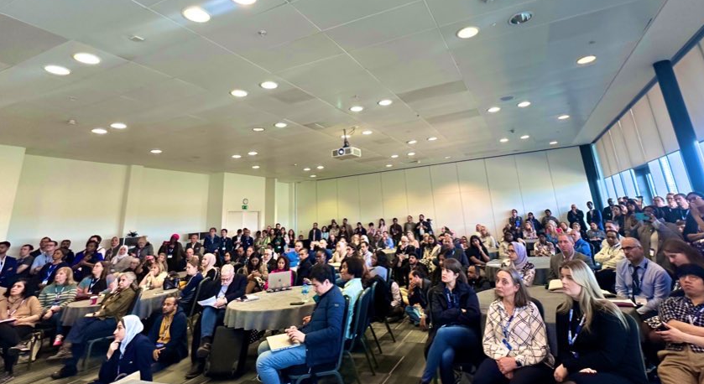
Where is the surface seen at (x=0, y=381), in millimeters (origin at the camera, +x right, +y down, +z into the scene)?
(-4105, 2258, 3761)

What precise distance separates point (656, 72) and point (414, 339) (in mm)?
5872

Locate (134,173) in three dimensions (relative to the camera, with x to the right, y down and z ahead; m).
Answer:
(-6.39, -0.51, 9.55)

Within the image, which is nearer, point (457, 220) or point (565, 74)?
point (565, 74)

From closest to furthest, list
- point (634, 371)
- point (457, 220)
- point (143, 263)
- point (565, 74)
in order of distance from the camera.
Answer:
point (634, 371) < point (565, 74) < point (143, 263) < point (457, 220)

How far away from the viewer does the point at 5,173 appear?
6.94 m

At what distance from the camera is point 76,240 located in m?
8.47

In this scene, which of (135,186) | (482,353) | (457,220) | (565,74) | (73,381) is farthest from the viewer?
(457,220)

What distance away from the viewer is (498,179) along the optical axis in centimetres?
1088

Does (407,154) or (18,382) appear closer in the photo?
(18,382)

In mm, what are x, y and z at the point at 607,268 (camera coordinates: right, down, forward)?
(3550, 1066, 3796)

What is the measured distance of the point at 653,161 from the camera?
6.34m

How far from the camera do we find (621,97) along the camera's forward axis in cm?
600

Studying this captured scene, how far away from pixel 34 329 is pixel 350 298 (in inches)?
184

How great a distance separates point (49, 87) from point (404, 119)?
223 inches

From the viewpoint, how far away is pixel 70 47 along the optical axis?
3.73m

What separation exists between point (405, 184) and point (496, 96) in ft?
23.2

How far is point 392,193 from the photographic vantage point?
1269 centimetres

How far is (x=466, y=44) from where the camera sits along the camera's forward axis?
12.8 feet

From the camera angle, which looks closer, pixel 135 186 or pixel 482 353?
pixel 482 353

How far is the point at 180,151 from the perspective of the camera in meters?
8.17

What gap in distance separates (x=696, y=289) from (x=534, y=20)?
3.11 meters

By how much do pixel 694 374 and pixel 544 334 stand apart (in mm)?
856
